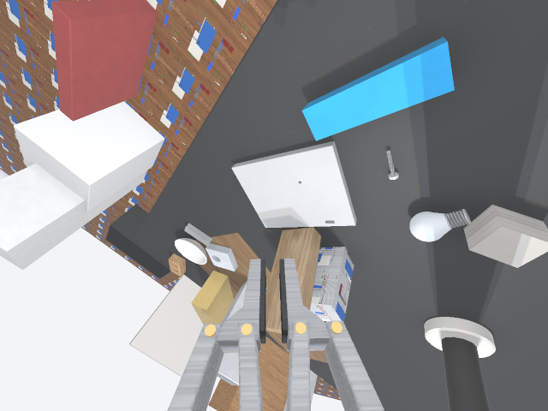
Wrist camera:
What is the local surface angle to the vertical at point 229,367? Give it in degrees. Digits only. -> 0
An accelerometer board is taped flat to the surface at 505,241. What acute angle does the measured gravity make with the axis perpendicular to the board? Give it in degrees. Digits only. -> 0
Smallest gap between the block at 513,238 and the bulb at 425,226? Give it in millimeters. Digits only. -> 12
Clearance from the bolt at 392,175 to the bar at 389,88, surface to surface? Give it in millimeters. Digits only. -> 42
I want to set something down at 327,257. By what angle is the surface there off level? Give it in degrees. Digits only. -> 90
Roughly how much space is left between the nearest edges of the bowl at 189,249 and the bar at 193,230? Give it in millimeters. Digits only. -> 14
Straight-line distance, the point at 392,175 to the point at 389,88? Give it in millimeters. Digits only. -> 94
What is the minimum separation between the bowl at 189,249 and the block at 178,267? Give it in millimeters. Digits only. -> 73
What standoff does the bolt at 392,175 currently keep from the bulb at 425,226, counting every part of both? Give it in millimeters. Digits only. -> 51
